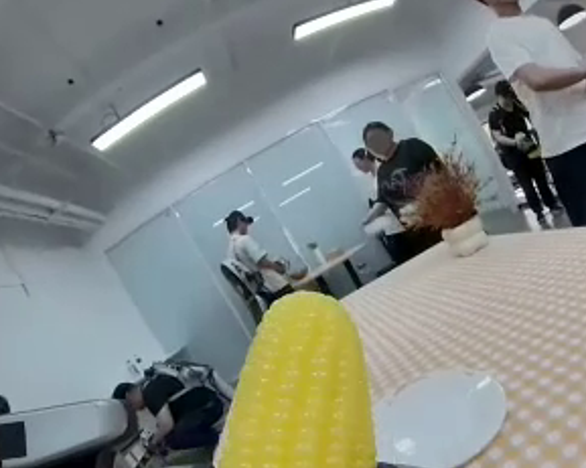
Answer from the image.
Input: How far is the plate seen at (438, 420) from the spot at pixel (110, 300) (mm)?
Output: 3785 mm
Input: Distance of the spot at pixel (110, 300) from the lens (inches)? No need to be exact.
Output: 126 in
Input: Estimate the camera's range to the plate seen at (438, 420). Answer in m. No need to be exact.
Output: 0.23 m
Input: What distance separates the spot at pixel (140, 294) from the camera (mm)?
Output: 3506 mm
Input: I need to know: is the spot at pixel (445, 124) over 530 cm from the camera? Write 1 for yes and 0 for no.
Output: 0
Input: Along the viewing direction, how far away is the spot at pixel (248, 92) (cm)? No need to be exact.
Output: 388 cm
